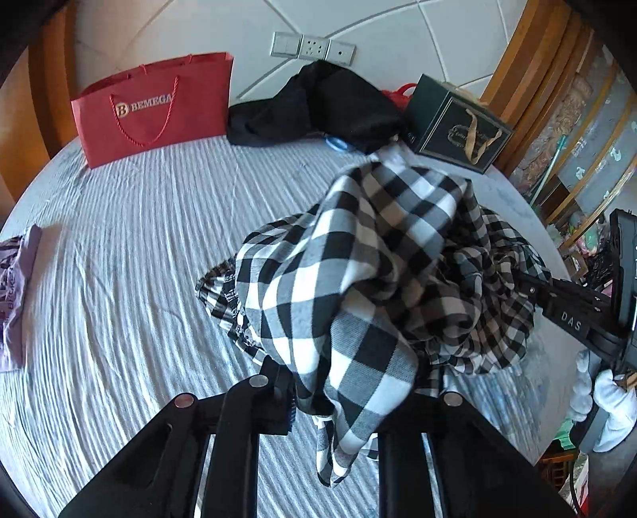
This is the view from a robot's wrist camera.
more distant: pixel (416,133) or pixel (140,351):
pixel (416,133)
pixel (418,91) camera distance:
403 millimeters
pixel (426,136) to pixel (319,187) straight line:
307 millimeters
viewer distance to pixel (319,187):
326 millimeters
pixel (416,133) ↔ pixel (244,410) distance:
572 millimeters
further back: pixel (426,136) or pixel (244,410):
pixel (426,136)
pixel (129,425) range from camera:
135 millimeters
